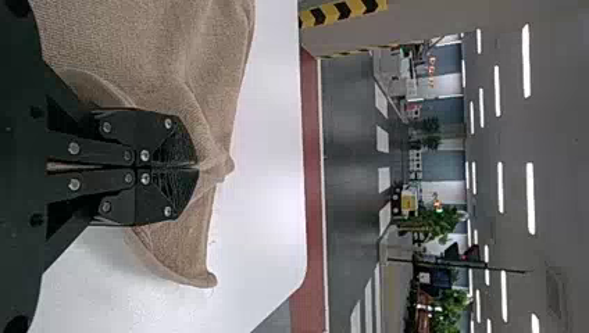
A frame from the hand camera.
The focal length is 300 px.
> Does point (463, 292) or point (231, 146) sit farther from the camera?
point (463, 292)
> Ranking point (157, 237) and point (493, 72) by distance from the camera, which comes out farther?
point (493, 72)
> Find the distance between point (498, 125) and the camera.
24.7 ft
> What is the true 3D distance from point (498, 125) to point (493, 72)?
4.7 ft
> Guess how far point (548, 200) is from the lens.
14.8 ft
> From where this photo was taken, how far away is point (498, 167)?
24.7 ft
